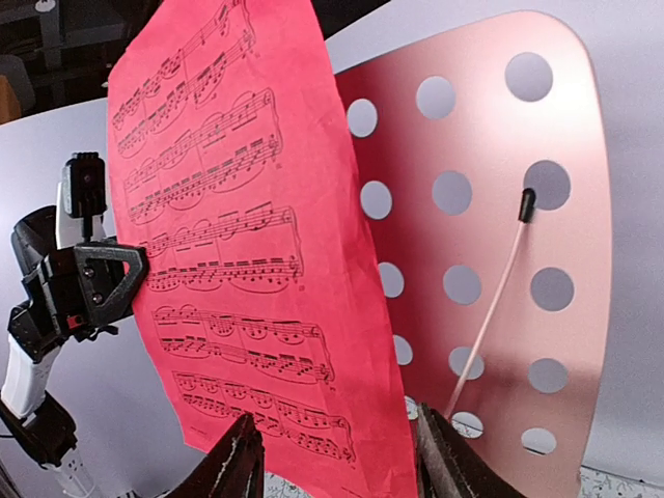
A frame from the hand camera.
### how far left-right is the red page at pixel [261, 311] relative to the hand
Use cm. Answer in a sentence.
For the fingers to line up with the red page at pixel [261, 311], the hand should shift 3.3 cm left.

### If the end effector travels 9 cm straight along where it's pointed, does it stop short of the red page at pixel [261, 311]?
No.

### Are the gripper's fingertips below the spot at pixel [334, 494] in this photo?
No.

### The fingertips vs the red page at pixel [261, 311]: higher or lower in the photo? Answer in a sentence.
In the photo, the fingertips appear lower than the red page at pixel [261, 311].

